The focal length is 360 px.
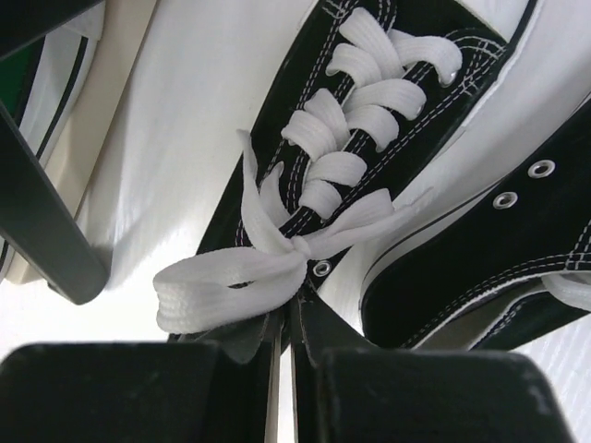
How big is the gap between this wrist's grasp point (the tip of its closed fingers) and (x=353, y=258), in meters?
0.060

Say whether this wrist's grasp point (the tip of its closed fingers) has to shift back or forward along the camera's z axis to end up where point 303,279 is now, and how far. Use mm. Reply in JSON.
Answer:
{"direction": "back", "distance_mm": 30}

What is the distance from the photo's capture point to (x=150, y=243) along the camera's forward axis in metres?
0.222

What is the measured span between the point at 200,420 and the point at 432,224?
165 mm

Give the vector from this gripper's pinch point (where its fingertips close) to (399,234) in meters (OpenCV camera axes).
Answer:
(0.058, -0.015, 0.039)

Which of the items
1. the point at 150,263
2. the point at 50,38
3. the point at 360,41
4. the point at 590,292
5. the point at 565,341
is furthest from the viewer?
the point at 150,263

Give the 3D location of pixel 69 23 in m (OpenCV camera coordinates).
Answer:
(-0.100, -0.089, 0.159)

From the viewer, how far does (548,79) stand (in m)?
0.166

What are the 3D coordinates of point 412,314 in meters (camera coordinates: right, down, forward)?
(0.046, 0.035, 0.142)

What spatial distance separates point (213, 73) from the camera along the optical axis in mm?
196

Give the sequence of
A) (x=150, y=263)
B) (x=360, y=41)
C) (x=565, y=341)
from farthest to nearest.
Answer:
(x=150, y=263), (x=565, y=341), (x=360, y=41)

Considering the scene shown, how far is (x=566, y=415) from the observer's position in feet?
0.619

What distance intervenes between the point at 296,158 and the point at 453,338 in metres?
0.091

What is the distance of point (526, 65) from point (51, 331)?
0.328 metres

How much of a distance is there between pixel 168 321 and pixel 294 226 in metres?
0.054

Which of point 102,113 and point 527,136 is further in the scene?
point 102,113

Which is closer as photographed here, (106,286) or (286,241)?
(286,241)

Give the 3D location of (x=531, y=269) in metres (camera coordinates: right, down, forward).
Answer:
(0.079, 0.015, 0.120)

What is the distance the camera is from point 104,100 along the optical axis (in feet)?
0.638

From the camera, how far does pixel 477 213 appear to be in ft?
0.489

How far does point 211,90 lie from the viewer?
0.199 m

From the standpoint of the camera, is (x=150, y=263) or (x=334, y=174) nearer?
(x=334, y=174)

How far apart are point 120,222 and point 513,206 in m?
0.212

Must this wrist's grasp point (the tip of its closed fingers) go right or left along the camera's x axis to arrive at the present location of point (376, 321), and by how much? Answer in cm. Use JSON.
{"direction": "right", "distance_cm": 3.8}

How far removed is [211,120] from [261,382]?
0.179 meters

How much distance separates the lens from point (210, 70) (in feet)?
0.645

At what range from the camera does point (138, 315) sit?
0.765ft
